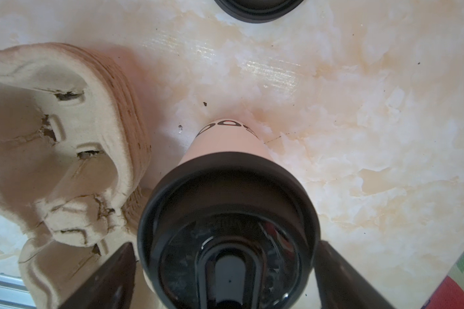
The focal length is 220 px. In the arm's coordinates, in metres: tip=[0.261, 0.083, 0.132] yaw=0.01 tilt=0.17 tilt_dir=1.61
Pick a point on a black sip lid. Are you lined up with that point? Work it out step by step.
Black sip lid: at (228, 237)
Going straight down, the gripper lands at: (221, 253)
Offset right in the image ≈ 0.002 m
Offset up in the image ≈ 0.012 m
Image right, in the arm's axes = (cos(yaw), sin(yaw)) = (cos(0.01), sin(0.01)) = (1.000, 0.010)
Image up, in the arm's axes = (-sin(yaw), cos(yaw)) = (-0.010, 1.000)
Move = offset right × image right + offset up × image up = 0.002 × (1.000, 0.010) + 0.012 × (-0.010, 1.000) = (0.002, 0.012) m
Goal = tip + move = (0.261, 0.083) + (0.002, 0.012) = (0.263, 0.095) m
Distance to move = √(0.002² + 0.012²) = 0.012 m
Lined up (within 0.02 m)? 0.012 < 0.02, so yes
